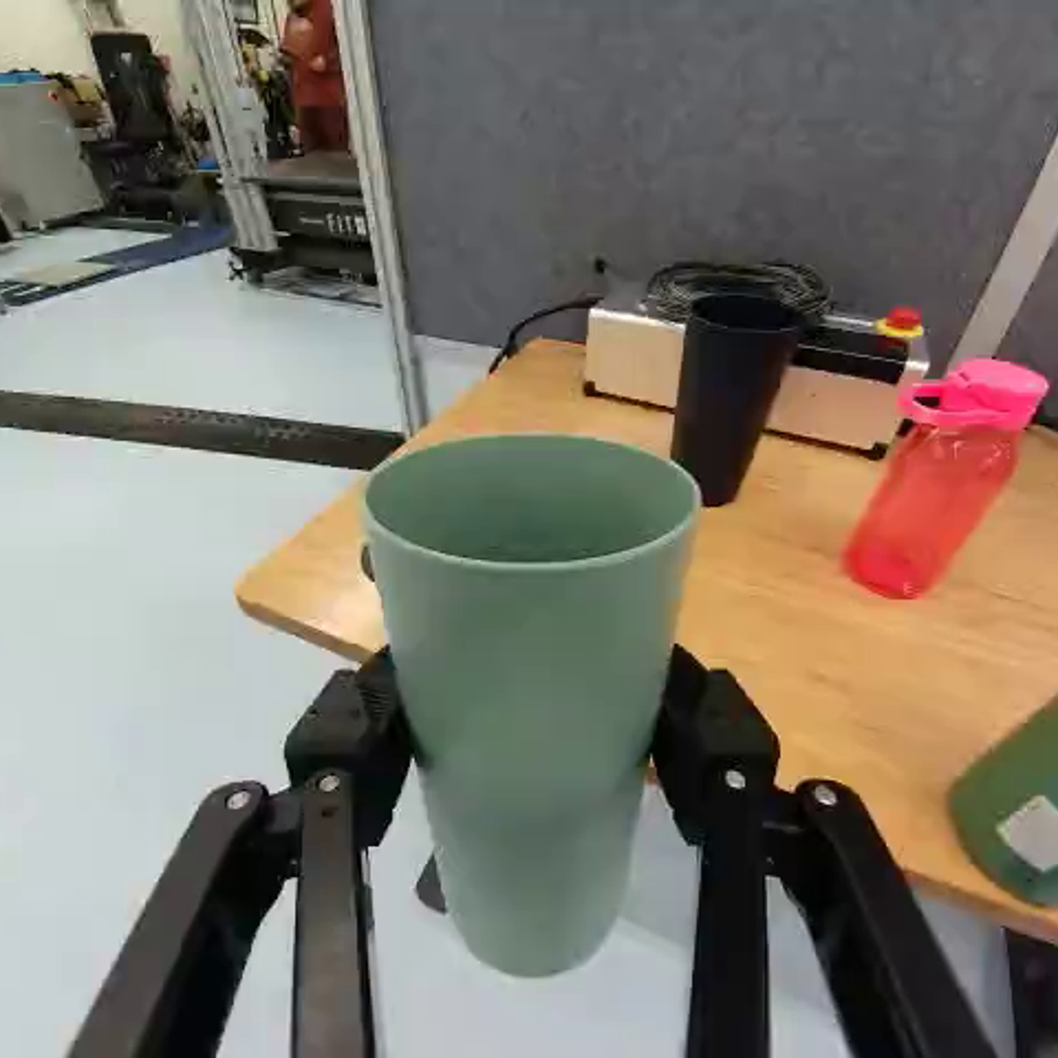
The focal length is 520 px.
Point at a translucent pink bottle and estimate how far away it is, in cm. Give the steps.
Pixel: (931, 494)
Edges: (892, 597), (986, 357)
Size in pixels = √((986 - 892)² + (597 - 357)²) = 258 px
Physical size ≈ 17.7 cm
Distance = focal length · physical size / size in pixels = 520 · 17.7 / 258 = 35.7 cm
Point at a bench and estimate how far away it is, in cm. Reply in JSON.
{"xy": [803, 662], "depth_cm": 36.5}
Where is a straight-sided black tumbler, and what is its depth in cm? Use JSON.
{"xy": [730, 397], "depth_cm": 42.2}
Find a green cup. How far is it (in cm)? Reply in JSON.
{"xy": [530, 706], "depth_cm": 11.2}
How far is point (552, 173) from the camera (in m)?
0.71
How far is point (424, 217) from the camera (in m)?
0.82
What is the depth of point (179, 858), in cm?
10.4
